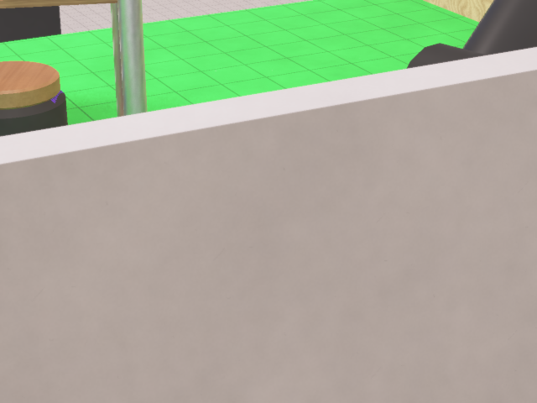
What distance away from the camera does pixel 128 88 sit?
0.89m

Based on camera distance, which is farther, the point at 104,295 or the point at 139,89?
the point at 139,89

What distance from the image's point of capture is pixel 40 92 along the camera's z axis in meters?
0.97

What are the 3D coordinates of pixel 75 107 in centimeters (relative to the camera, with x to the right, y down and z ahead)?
(-19.0, -9.3, 125.9)

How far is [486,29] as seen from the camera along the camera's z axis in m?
0.74

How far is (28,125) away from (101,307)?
633 mm

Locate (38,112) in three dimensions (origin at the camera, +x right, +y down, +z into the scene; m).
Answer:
(-0.174, -0.067, 0.969)

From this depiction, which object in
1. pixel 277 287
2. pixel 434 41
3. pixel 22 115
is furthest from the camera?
pixel 434 41

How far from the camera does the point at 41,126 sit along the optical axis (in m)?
0.97

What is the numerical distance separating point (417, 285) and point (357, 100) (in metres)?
0.07

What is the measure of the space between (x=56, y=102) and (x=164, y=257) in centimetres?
64.9

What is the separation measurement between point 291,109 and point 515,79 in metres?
0.08

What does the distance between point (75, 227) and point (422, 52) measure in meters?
0.43

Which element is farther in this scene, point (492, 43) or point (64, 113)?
point (64, 113)

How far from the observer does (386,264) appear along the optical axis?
39.5cm

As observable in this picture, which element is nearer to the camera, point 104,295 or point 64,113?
point 104,295

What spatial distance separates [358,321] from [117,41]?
0.77 meters

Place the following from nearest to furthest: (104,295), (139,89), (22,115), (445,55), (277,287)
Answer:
(104,295)
(277,287)
(445,55)
(139,89)
(22,115)

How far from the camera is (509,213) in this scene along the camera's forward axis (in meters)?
0.41

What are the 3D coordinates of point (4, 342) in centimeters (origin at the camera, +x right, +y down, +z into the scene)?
(-7.1, 3.8, 34.4)

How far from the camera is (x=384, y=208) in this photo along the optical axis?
1.271ft

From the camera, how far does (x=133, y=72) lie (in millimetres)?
882

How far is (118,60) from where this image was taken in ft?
3.73
